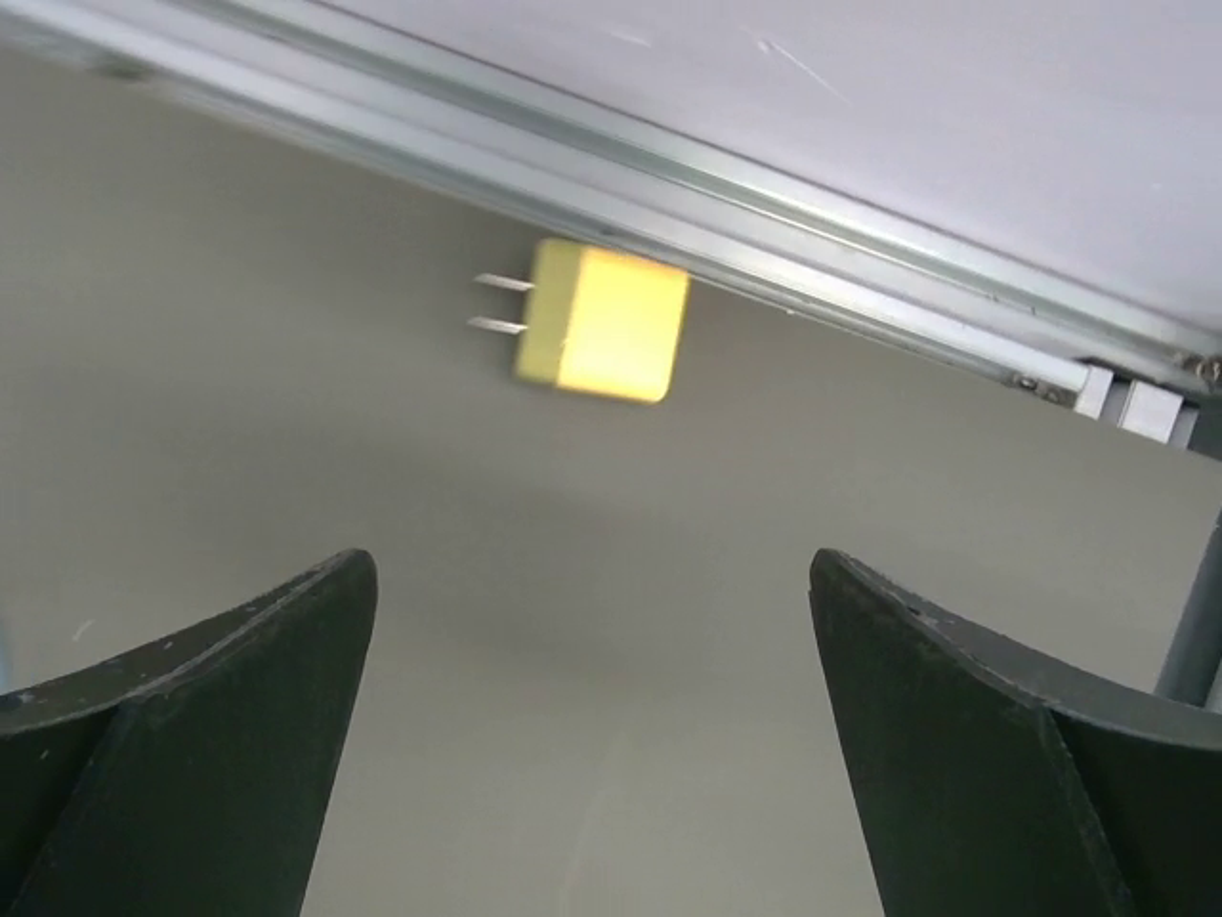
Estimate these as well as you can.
Question: gripper aperture needed for the yellow charger block?
Answer: 47 millimetres.

